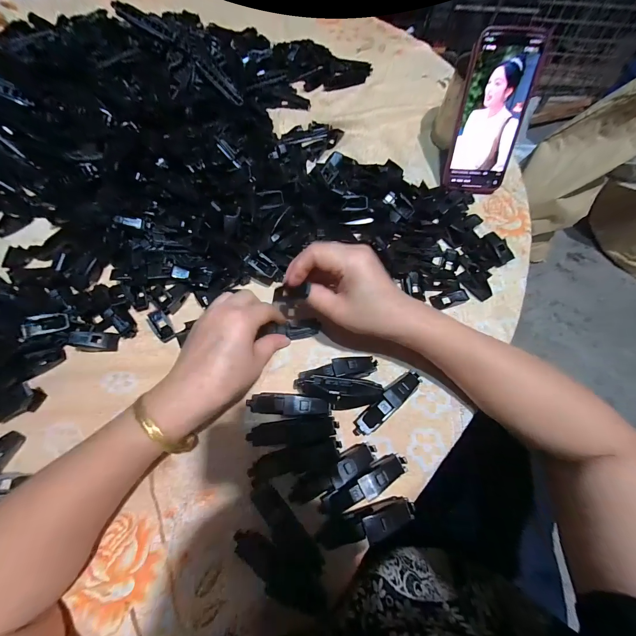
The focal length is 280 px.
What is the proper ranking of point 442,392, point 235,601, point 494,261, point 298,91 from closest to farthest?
point 235,601 → point 442,392 → point 494,261 → point 298,91

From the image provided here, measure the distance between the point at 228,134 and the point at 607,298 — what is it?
1.534 meters

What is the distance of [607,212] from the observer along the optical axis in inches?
40.06

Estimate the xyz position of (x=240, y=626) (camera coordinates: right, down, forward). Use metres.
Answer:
(-0.057, 0.227, 0.206)

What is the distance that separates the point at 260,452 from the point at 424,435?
0.501 feet

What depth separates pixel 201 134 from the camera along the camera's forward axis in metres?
0.368

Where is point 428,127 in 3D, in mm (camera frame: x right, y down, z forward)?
(171, -293, 432)

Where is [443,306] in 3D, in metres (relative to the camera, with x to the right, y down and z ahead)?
(0.141, -0.013, 0.315)

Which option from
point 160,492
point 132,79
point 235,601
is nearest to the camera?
point 235,601

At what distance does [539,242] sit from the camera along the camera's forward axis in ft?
3.688

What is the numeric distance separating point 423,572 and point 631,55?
2151mm

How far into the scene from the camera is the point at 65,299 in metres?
0.307

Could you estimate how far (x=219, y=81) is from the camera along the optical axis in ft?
1.329

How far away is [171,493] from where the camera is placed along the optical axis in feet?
0.790

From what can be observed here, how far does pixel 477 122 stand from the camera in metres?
0.341

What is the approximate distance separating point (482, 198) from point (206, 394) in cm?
41.5

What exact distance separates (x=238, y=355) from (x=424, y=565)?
32.8cm

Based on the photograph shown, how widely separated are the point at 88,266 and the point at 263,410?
26.4 centimetres

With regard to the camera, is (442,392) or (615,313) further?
(615,313)

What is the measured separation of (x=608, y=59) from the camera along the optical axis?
50.45 inches

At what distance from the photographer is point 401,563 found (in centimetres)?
30.9

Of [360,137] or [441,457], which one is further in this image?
[360,137]

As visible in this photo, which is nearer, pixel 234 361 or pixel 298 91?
pixel 234 361
